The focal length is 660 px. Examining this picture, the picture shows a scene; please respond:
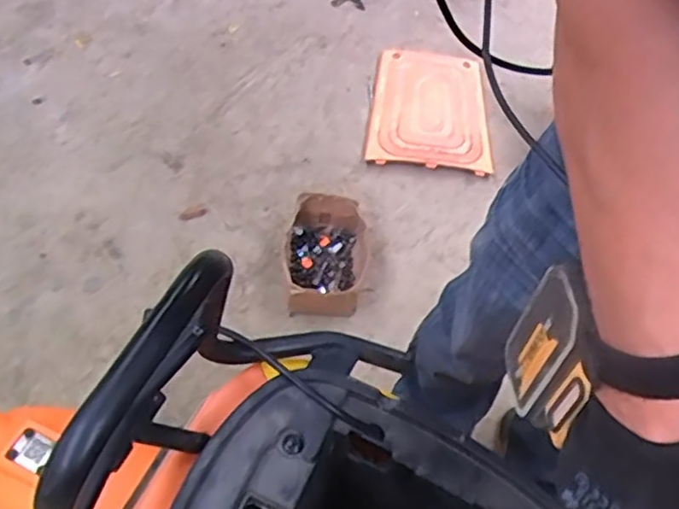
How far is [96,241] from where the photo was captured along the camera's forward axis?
4.253ft

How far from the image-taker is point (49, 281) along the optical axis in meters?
1.228

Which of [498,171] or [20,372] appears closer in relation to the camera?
[20,372]

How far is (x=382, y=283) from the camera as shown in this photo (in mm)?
1291

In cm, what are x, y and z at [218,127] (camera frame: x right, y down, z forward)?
(-28.0, -29.3, 151.4)

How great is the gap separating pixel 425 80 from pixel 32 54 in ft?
3.186

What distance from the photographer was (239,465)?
48.6 cm

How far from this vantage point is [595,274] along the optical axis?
0.324 meters

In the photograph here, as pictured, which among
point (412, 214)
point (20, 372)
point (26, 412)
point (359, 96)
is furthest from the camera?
point (359, 96)

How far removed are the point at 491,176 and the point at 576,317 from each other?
108.8cm

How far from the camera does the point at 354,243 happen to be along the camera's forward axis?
1.330m

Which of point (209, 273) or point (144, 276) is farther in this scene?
point (144, 276)

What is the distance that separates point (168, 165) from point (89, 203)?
0.184m

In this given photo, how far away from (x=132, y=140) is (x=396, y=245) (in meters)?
0.629

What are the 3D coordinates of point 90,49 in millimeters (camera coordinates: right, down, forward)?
(-622, -511, 1637)

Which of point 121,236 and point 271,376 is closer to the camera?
point 271,376

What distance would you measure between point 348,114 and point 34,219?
0.721 m

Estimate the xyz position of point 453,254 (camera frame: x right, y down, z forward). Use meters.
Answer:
(0.234, -0.001, 1.352)

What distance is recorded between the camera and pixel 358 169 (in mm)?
1468

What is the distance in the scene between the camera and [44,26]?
1.724 m

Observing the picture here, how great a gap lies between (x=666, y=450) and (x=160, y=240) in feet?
3.723

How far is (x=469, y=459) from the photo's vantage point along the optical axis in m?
0.534

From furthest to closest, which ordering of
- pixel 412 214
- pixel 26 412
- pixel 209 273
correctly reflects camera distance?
pixel 412 214
pixel 26 412
pixel 209 273
